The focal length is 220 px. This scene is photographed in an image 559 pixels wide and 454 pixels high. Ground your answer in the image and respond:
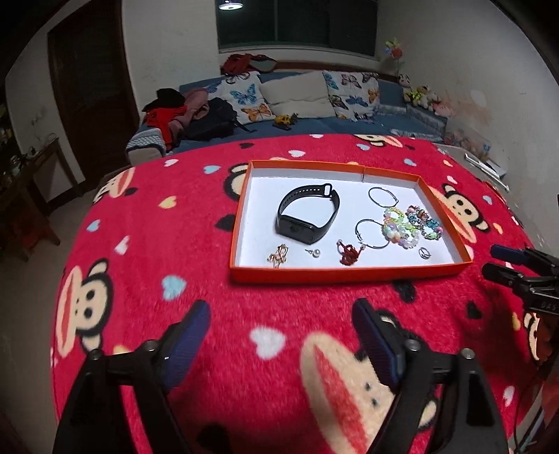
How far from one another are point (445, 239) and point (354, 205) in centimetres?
15.7

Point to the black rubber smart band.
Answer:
(307, 217)

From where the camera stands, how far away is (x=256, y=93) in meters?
1.374

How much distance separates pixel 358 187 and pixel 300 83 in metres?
1.609

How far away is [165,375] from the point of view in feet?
0.200

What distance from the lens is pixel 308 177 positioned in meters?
0.331

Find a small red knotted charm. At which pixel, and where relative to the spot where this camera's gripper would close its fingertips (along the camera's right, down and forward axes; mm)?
(348, 252), offset (75, -24, 98)

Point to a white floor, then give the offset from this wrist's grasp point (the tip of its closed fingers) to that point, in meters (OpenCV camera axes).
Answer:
(384, 258), offset (0.126, -0.016, 0.107)

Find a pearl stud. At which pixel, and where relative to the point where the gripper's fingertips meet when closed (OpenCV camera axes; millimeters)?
(314,252), offset (39, -24, 107)

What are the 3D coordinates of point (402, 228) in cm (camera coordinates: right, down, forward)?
(17.1, -2.0, 26.5)

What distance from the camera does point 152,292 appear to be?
0.208 metres

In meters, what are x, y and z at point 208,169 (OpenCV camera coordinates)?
(-0.134, -0.136, 0.366)

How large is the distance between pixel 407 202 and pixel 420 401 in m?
0.337

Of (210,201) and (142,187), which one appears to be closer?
(210,201)

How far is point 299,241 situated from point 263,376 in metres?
0.153

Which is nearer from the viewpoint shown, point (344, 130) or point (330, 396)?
point (330, 396)

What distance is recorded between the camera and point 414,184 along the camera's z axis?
329 mm

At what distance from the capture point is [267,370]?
6.41 inches

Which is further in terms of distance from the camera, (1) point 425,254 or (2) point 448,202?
(2) point 448,202

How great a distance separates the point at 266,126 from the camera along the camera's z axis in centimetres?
133.7

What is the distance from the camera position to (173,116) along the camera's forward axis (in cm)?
106.5
